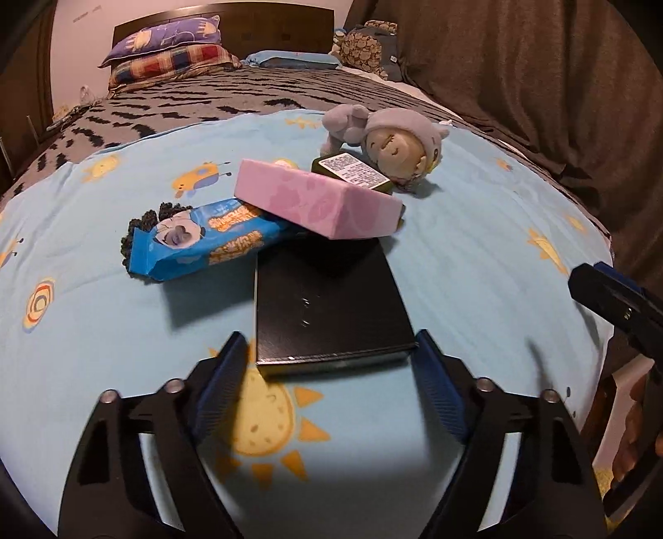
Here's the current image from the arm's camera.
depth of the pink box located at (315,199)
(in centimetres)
10.8cm
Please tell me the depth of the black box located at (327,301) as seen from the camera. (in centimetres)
11.8cm
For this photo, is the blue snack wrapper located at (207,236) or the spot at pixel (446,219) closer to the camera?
the blue snack wrapper located at (207,236)
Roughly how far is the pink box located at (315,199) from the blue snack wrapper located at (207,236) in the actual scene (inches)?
2.2in
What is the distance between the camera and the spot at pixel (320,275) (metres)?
0.127m
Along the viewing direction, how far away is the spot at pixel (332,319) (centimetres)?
11.1cm
